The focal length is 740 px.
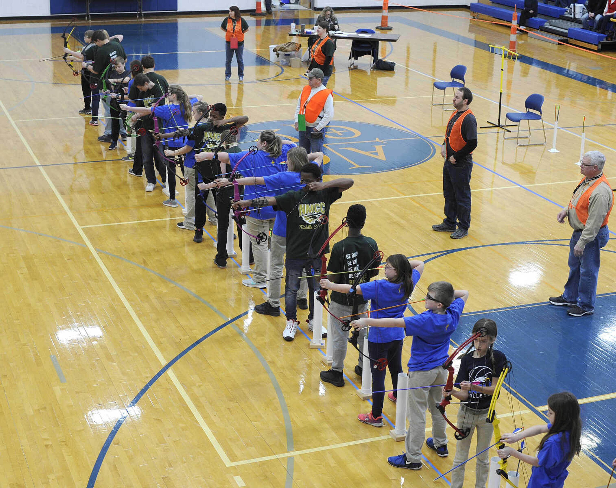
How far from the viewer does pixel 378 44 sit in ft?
66.2

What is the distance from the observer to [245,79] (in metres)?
18.5

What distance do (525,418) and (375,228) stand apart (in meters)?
4.33

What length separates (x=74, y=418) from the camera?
6344 millimetres

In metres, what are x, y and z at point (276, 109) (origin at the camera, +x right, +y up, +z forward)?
(-0.67, 2.89, 15.82)

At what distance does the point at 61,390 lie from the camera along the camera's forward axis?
673cm

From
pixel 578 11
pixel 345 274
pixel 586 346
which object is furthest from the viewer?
pixel 578 11

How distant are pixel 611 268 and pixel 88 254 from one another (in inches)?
263

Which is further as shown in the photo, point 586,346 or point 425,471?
point 586,346

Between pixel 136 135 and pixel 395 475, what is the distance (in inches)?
303

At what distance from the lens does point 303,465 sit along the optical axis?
5902mm

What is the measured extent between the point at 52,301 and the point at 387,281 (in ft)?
13.8

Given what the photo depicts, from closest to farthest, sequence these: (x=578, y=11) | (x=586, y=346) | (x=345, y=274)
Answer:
(x=345, y=274) < (x=586, y=346) < (x=578, y=11)

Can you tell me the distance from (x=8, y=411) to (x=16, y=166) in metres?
6.81

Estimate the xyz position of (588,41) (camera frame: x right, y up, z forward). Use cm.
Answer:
(873, 630, 2303)

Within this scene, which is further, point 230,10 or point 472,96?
point 230,10

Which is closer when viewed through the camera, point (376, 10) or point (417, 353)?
point (417, 353)

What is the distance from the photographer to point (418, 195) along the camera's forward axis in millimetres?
11734

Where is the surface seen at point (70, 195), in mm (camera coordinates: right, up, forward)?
(-3610, 739, 11227)

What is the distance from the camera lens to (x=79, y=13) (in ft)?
82.5

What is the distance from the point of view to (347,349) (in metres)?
7.65

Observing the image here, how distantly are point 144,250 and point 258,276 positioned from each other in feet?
5.89

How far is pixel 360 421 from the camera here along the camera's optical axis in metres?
6.46
